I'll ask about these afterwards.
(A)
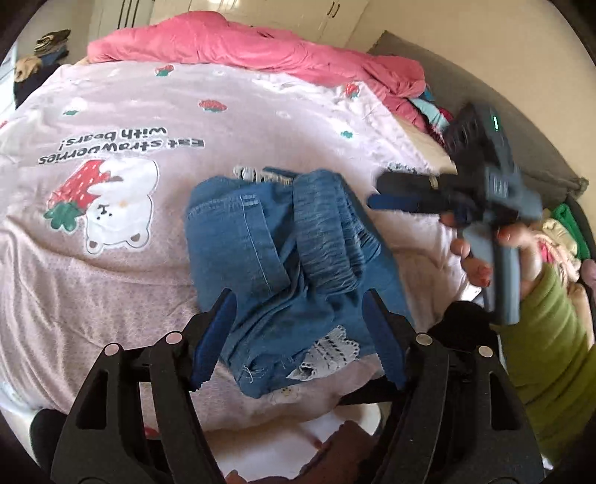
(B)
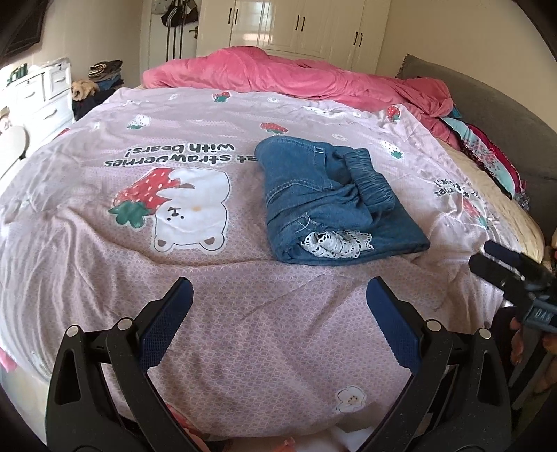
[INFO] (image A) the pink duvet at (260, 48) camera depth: 24 inches.
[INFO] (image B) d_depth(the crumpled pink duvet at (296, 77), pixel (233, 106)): 9 inches.
